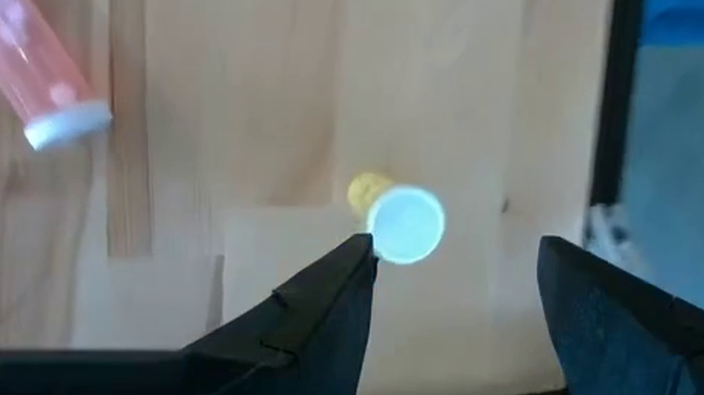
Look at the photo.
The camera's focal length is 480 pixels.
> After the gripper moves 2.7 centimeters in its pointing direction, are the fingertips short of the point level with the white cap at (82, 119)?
Yes.
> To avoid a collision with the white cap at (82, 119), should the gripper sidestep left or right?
Right.
